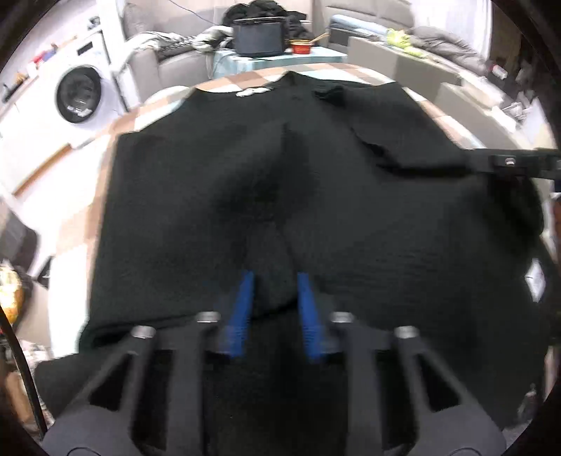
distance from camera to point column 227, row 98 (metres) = 0.305
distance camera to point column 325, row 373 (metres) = 0.100
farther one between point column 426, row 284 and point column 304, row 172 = point column 304, row 172
